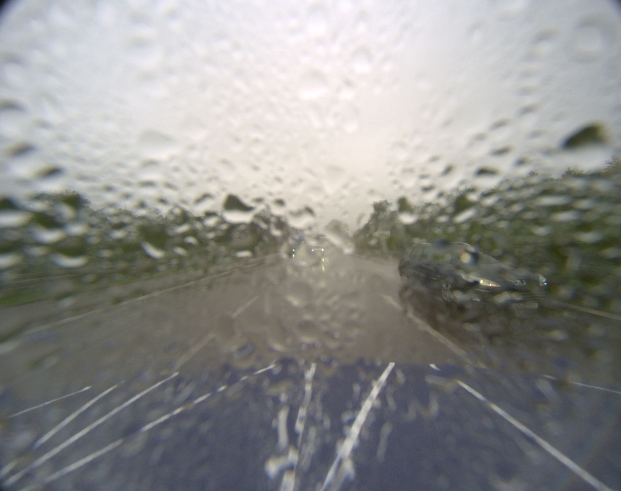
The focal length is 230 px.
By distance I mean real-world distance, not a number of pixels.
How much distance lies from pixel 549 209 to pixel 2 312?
4465 centimetres

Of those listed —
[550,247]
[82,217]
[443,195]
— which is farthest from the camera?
[82,217]

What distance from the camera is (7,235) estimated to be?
65.7m

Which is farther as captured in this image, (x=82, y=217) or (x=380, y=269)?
(x=82, y=217)

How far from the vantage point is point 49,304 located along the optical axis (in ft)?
25.4

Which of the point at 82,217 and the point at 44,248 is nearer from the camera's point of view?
the point at 44,248

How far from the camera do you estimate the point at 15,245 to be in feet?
222

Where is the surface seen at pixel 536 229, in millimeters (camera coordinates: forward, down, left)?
(7298, -492, -7313)

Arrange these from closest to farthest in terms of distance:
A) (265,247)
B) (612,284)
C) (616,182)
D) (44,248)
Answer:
(612,284)
(616,182)
(44,248)
(265,247)

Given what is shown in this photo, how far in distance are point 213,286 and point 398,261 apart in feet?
25.5

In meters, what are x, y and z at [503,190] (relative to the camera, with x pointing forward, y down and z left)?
(34.75, -8.33, -29.60)

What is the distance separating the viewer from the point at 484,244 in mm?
9479

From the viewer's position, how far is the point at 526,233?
7435 mm

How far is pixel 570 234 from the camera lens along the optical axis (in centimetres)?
701

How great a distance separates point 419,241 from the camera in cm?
1563

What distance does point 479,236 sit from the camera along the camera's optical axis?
1035cm

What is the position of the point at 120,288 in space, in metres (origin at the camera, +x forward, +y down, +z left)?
(10.60, 1.97, 8.59)

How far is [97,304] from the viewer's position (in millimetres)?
7411

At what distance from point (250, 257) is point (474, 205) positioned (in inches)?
1708

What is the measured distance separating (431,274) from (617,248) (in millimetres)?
4129

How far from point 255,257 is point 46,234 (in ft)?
246

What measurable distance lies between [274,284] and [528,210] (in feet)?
132

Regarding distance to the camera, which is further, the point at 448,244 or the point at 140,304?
the point at 448,244
